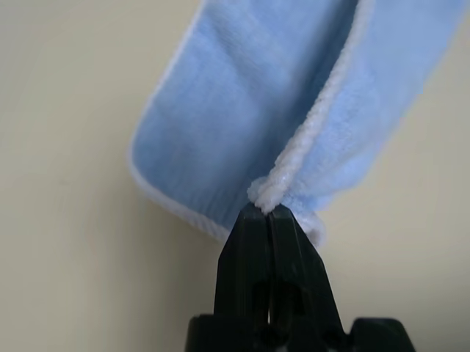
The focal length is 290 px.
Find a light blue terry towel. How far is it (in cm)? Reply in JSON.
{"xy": [280, 99], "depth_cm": 17.6}
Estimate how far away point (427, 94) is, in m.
0.189
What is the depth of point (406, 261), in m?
0.186
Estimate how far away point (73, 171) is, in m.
0.199
